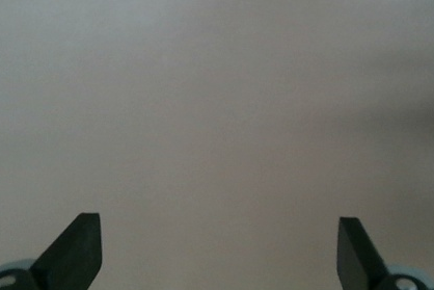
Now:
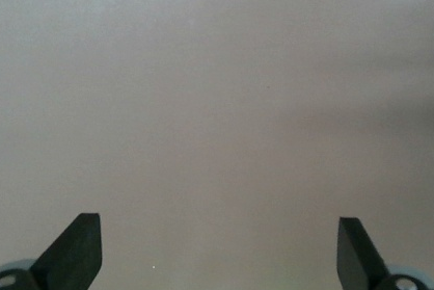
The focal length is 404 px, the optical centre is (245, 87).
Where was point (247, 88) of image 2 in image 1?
[219, 123]
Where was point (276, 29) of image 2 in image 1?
[248, 63]
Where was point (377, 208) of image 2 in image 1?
hidden
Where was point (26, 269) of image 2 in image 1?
on the gripper
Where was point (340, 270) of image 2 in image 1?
on the gripper
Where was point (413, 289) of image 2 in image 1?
on the gripper
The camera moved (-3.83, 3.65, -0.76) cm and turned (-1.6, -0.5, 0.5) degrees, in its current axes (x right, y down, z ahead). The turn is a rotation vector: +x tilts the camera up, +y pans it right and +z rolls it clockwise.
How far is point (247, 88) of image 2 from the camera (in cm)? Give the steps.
Same point in image 1: (219, 123)
Lens distortion: small
Corrected for the turn = (219, 123) rotated by (1.6, 0.5, -0.5) degrees = (223, 112)
Disparity in x = 223 − 247 = -24 px
Pixels from centre = 223 − 245 = -22 px
Depth = (focal length × move right − pixels from centre × move ahead) / disparity = (404 × (-3.83) − (-22) × (-0.76)) / (-24) = (-1547.32 − 16.72) / (-24) = -1564.04 / (-24) = 65.2 cm
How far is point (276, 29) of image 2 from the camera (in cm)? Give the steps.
Same point in image 1: (248, 63)
Lens distortion: small
Corrected for the turn = (248, 63) rotated by (1.6, 0.5, -0.5) degrees = (251, 52)
Disparity in x = 251 − 276 = -25 px
Pixels from centre = 251 − 245 = 6 px
Depth = (focal length × move right − pixels from centre × move ahead) / disparity = (404 × (-3.83) − 6 × (-0.76)) / (-25) = (-1547.32 − (-4.56)) / (-25) = -1542.76 / (-25) = 61.7 cm
